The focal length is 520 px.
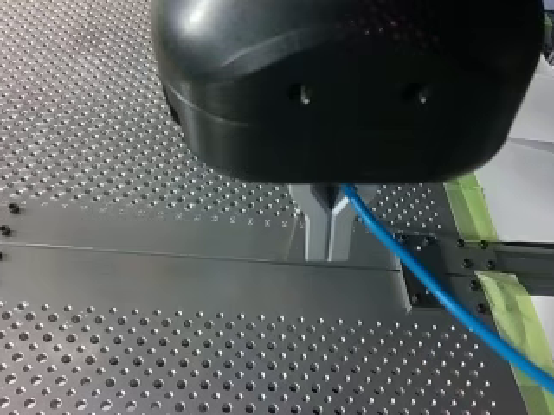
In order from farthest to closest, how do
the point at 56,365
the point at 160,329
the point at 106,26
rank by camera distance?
the point at 106,26 → the point at 160,329 → the point at 56,365

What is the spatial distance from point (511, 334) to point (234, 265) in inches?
11.81

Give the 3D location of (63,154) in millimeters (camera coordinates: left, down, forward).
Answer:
(248, -61, 621)

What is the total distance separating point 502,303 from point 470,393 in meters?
0.12

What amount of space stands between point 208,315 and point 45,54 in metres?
0.47

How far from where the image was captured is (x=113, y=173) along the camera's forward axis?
2.012 ft

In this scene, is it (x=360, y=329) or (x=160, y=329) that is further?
(x=360, y=329)

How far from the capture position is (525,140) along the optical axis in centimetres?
78.9

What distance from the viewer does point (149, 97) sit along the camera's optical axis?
0.72m

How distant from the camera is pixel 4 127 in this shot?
0.64m

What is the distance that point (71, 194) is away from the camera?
0.58 metres

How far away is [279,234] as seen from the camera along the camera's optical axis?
23.28 inches

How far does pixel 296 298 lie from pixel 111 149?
0.29m

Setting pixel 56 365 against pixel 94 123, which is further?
pixel 94 123

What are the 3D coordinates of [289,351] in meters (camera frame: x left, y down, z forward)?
(-0.012, 0.137, 0.494)

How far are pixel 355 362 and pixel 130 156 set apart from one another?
35.5cm

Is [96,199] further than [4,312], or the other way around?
[96,199]

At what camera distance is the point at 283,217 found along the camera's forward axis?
0.61 m

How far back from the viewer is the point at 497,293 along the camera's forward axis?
22.73 inches

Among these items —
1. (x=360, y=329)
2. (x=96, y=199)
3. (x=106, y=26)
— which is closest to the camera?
(x=360, y=329)

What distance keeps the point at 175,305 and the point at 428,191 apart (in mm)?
358

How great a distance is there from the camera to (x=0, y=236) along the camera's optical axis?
0.53 metres

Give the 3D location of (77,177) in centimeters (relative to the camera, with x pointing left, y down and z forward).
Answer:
(22.6, -3.4, 60.2)
